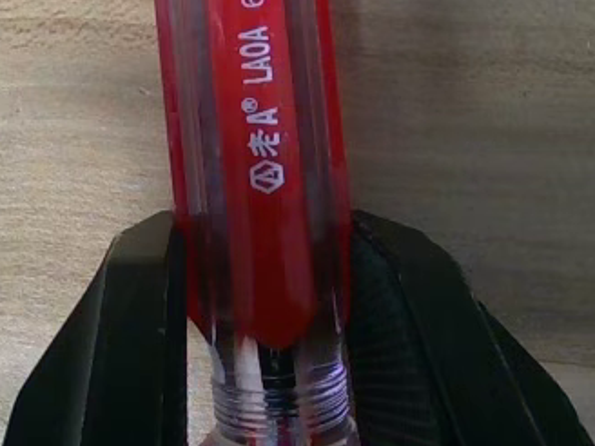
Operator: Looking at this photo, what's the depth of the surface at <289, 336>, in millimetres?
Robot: about 89 mm
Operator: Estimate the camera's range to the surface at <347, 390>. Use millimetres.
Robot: about 92 mm
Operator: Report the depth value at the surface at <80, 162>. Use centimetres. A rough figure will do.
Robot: about 11 cm
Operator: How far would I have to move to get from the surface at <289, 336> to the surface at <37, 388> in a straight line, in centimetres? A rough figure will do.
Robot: about 3 cm
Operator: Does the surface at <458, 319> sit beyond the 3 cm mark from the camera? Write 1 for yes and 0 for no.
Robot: 1
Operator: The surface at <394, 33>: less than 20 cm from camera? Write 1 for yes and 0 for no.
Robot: 1
